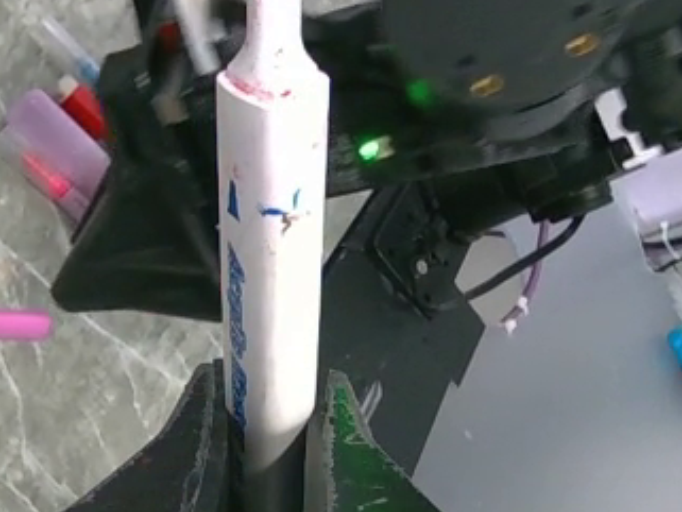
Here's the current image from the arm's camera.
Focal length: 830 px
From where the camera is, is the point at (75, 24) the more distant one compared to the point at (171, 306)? yes
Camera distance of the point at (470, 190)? 56.5 cm
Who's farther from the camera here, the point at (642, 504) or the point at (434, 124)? the point at (642, 504)
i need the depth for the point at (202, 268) 28.8 cm
